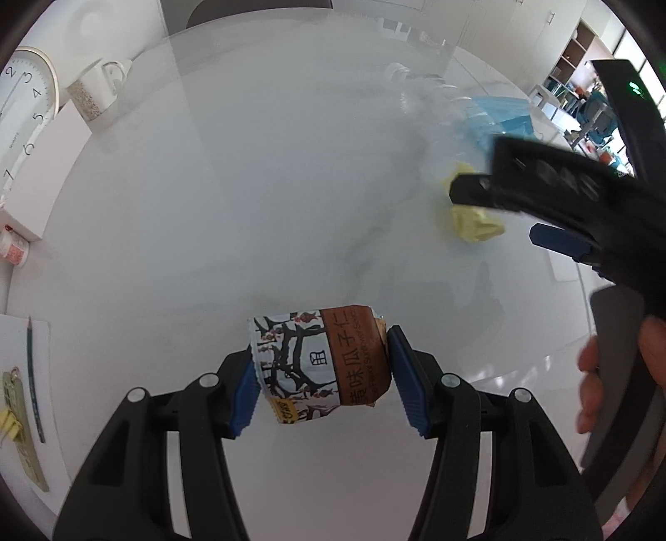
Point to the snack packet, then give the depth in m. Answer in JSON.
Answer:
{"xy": [321, 366], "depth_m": 0.093}

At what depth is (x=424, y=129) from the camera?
243 millimetres

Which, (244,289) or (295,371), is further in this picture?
(244,289)

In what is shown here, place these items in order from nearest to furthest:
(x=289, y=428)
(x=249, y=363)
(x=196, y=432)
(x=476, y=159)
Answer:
(x=196, y=432), (x=249, y=363), (x=289, y=428), (x=476, y=159)

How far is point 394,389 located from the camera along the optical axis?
0.504 ft

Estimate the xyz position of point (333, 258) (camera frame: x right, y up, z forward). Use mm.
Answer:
(4, 10, 182)

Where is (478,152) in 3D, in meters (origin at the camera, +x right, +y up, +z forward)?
(0.178, 0.142, 0.240)

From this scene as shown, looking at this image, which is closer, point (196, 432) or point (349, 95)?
point (196, 432)

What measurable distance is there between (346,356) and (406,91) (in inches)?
11.84

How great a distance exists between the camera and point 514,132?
203 millimetres

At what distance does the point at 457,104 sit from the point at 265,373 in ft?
0.882

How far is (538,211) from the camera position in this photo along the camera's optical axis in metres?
0.071

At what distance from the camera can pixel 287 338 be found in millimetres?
97

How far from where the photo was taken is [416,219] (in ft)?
0.652

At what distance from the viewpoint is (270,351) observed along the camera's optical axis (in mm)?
94

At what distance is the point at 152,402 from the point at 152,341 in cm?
11.5

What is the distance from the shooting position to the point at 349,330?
0.329 feet
